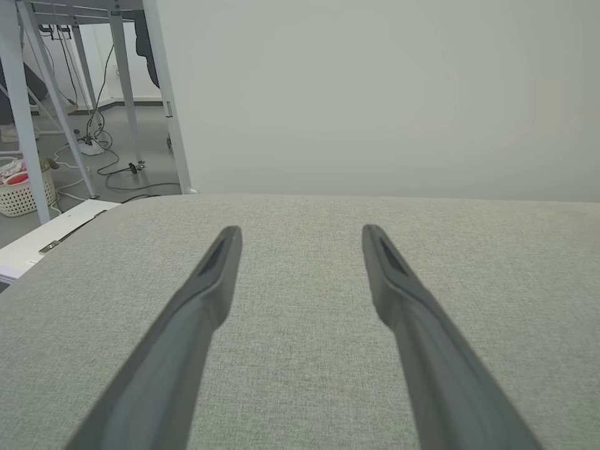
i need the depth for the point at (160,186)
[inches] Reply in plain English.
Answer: I'd say 53.7 inches.
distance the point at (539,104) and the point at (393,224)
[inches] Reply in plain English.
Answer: Roughly 17.7 inches in a straight line.
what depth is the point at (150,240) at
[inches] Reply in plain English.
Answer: 14.5 inches, roughly.
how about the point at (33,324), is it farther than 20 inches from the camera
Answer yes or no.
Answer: no
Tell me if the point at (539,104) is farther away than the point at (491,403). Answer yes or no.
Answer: yes
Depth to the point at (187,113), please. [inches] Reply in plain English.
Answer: 25.8 inches or so.
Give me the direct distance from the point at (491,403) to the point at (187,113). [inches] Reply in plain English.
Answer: 28.3 inches or so.
